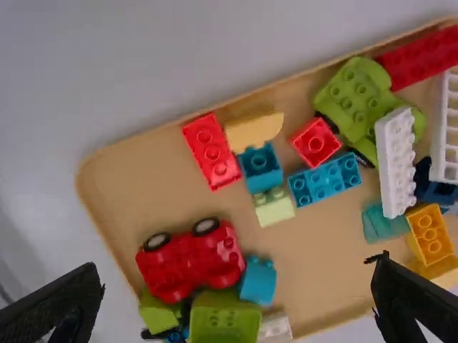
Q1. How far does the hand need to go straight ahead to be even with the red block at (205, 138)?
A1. About 165 mm along the axis.

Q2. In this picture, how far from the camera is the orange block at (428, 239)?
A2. Its depth is about 276 mm.

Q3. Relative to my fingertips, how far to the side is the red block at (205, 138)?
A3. Around 26 mm to the left.

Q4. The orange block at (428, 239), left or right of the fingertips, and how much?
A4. 192 mm to the right or so.

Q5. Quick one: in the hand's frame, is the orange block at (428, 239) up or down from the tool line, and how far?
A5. It's 107 mm down.

